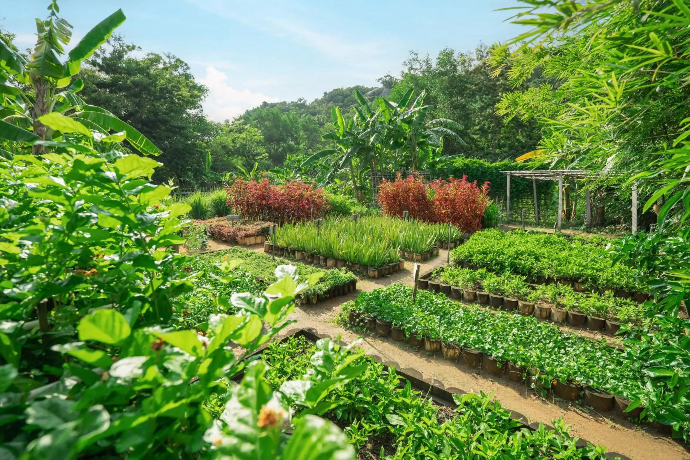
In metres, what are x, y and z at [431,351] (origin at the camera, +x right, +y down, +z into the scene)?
(0.99, 1.38, 3.91)

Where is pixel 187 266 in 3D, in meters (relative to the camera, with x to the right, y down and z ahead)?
(-0.64, 0.15, 1.39)

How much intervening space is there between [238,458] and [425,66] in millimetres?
34054

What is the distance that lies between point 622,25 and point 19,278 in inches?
121

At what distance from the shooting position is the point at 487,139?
2553 centimetres

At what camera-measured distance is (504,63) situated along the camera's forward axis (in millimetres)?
3318

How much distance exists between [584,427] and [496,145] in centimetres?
2545

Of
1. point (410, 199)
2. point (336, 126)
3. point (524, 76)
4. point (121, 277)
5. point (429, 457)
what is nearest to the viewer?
point (121, 277)

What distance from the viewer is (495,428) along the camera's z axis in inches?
88.0

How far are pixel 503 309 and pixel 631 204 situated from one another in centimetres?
841

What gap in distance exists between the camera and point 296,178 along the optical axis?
59.0 feet

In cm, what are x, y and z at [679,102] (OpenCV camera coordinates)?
(202, -77, 208)

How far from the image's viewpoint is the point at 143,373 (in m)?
0.59

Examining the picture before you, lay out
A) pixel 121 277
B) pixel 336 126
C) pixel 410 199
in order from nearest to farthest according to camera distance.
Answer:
pixel 121 277 < pixel 410 199 < pixel 336 126

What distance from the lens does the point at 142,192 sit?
0.95 meters

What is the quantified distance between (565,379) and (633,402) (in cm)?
66

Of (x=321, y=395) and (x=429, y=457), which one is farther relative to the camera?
(x=429, y=457)

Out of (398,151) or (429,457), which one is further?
(398,151)

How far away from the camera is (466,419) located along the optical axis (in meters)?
2.20

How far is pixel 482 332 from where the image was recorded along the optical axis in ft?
12.5

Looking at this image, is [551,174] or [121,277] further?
[551,174]

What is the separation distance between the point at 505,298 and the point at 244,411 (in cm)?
517

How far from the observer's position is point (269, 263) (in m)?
6.49
